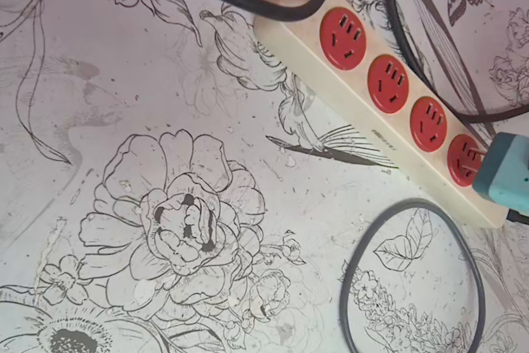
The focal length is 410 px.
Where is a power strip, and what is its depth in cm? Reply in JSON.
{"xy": [328, 48], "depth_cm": 25.2}
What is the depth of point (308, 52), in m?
0.250
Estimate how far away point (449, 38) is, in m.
0.353
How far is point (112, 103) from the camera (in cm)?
22.2
